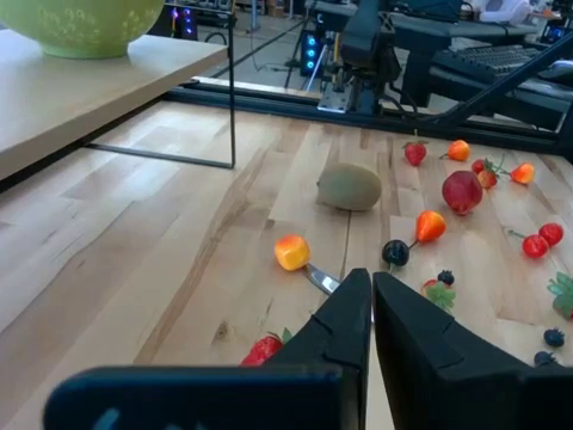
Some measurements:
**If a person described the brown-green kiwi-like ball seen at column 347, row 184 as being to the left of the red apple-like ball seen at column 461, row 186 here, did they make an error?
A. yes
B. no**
B

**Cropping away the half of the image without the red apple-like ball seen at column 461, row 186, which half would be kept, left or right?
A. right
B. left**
A

